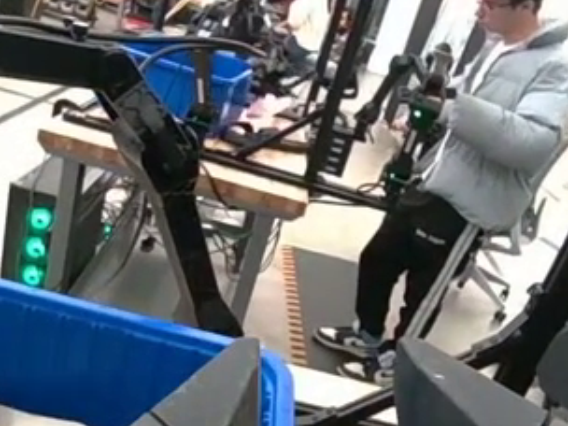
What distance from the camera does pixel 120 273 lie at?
2.44 meters

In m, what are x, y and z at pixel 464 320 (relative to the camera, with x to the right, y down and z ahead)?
(0.993, 0.594, 3.296)

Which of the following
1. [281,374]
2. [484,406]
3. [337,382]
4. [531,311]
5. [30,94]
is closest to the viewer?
[484,406]

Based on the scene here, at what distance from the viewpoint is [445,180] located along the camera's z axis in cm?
195.3

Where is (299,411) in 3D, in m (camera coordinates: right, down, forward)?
(0.020, 0.258, 0.766)

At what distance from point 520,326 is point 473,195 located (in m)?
1.26

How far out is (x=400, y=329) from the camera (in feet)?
7.76

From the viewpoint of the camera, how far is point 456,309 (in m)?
3.40

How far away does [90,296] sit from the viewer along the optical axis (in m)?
2.22

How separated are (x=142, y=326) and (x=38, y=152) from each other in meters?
3.35

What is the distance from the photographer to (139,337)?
1.855ft

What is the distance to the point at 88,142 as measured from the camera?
168.0 cm

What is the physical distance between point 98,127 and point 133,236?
3.159 feet

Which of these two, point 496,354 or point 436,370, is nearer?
point 436,370

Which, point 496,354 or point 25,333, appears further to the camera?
point 496,354

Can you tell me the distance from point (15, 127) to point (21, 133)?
11.8cm

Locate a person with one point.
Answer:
[477, 129]

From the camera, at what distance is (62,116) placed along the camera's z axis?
184.1 cm
